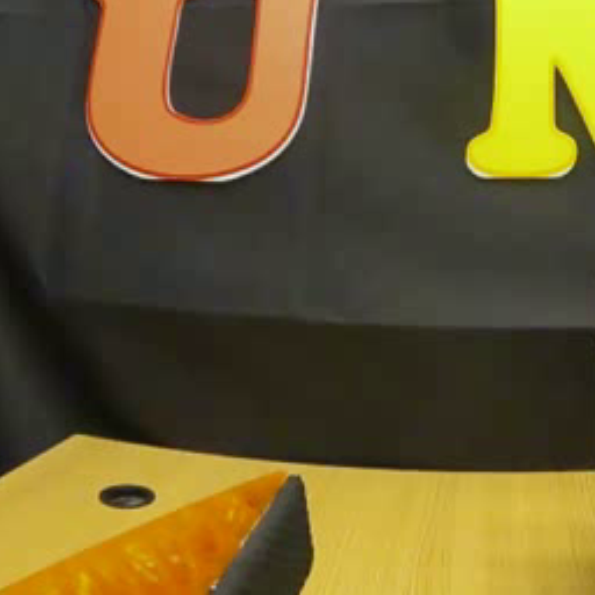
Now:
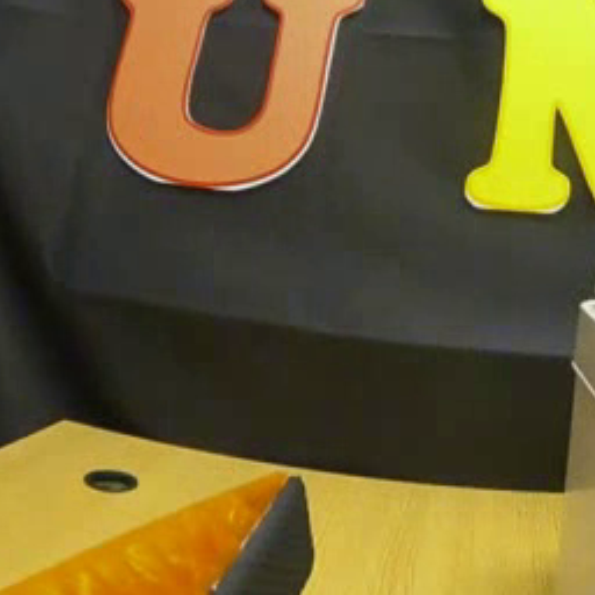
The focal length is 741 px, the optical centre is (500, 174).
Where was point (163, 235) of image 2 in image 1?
[156, 234]
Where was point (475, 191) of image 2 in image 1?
[477, 160]
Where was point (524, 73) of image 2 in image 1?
[517, 32]
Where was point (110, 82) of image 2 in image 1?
[86, 79]
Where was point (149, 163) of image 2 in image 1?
[135, 160]
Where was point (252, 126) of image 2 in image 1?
[237, 112]
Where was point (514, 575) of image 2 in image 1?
[554, 562]
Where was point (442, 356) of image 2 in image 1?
[458, 337]
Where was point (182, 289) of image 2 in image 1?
[181, 287]
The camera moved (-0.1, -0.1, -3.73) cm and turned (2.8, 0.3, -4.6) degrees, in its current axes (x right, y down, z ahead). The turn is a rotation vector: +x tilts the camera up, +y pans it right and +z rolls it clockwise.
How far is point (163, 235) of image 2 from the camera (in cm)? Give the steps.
Same point in image 1: (156, 234)
Lens distortion: too large to triangulate
Estimated depth ≈ 71.6 cm
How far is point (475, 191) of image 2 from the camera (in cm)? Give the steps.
Same point in image 1: (477, 160)
Lens distortion: small
With the camera's turn undone = (477, 160) rotated by (-2.8, -0.3, 4.6) degrees = (473, 194)
Shift in y = 194 - 191 = 3 px, too small to triangulate
Estimated depth ≈ 74.2 cm
